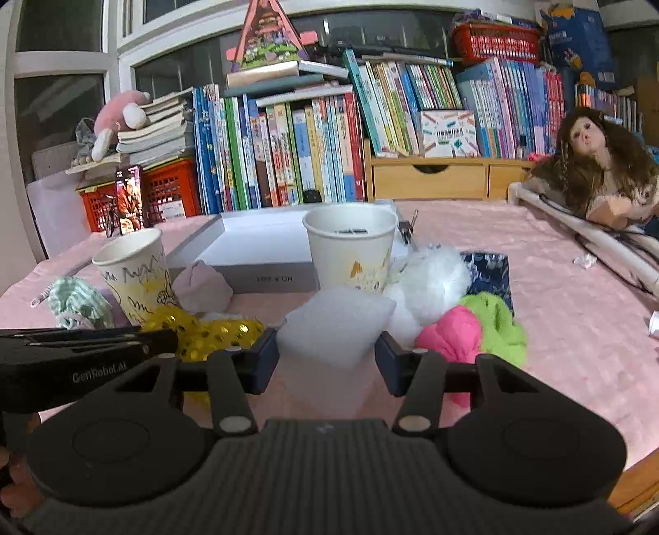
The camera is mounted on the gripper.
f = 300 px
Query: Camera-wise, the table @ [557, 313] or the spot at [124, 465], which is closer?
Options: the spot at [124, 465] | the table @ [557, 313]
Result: the spot at [124, 465]
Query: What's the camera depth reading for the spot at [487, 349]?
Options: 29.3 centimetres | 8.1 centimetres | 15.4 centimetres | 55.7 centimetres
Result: 15.4 centimetres
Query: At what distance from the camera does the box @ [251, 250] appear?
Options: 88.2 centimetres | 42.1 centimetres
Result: 42.1 centimetres
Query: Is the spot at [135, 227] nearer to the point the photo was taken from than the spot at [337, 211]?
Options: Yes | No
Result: No
